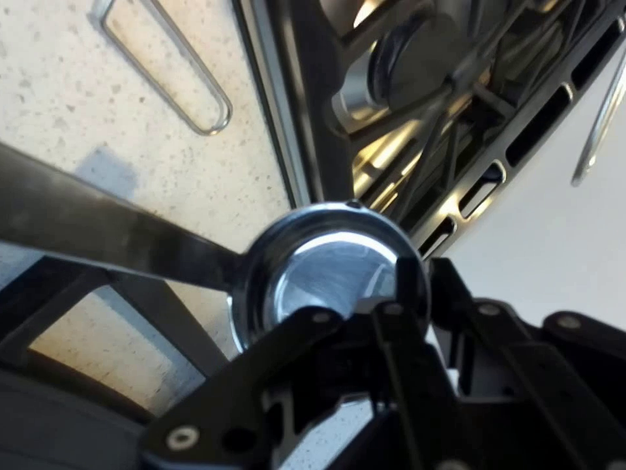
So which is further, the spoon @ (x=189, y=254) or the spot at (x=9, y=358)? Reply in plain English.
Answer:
As for the spoon @ (x=189, y=254) and the spot at (x=9, y=358), the farther away is the spot at (x=9, y=358).
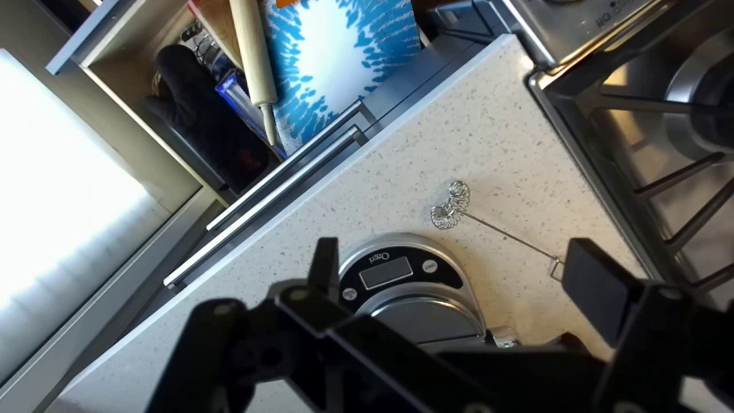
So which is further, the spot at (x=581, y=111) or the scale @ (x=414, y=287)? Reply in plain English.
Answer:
As for the spot at (x=581, y=111) and the scale @ (x=414, y=287), the farther away is the scale @ (x=414, y=287).
